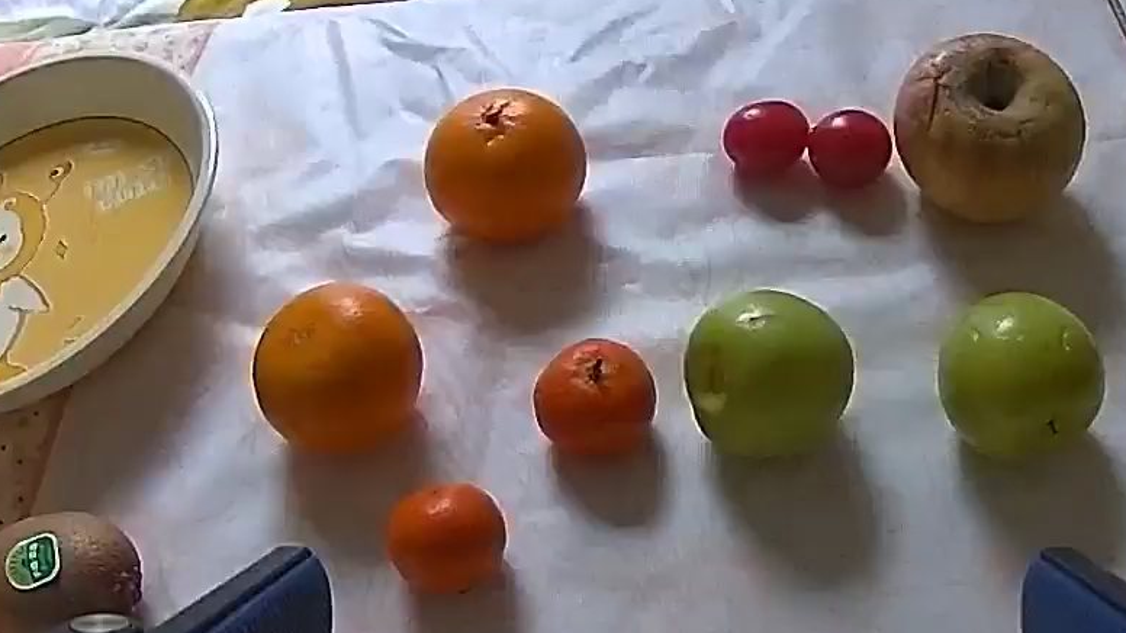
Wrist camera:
Which side should I shove the kiwi seen at (61,565) from, right or left, so it slides out of the frame across the more distant side edge? Format: JSON
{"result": "left"}

With the photo rotated by one half turn, is the green apple seen at (771,362) to the left or right of the kiwi seen at (61,565)? Format: JSON
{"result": "left"}

